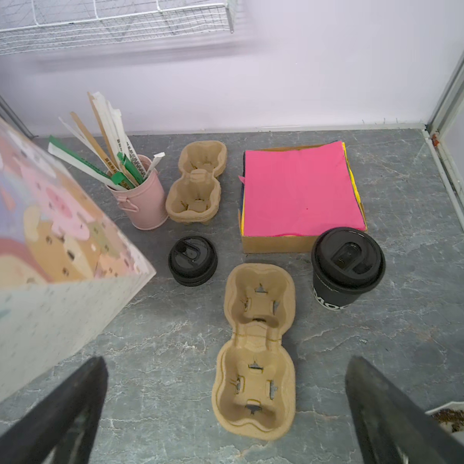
If you slide a card upward over the picture from the bottom, which of the black lidded cup at pixel (x=346, y=265) or the brown pulp cup carrier at pixel (x=255, y=354) disappears later?
Options: the black lidded cup | the brown pulp cup carrier
the black lidded cup
To pass between the black lidded cup at pixel (x=346, y=265) and the brown pulp cup carrier at pixel (x=255, y=354) without going around either, which side of the black lidded cup at pixel (x=346, y=265) should the fingers skim past, left or right?
Options: right | left
left
Suppose the picture is drawn on a screen starting at its top row. Which shows up first, the black lidded cup at pixel (x=346, y=265) or the brown pulp cup carrier at pixel (x=255, y=354)?
Options: the black lidded cup | the brown pulp cup carrier
the black lidded cup
To separate the black lidded cup at pixel (x=346, y=265) from the loose black lid at pixel (x=191, y=259) by inserting the gripper between them, on which side of the black lidded cup at pixel (x=346, y=265) does it enter in the image, left or right?
Options: left | right
left
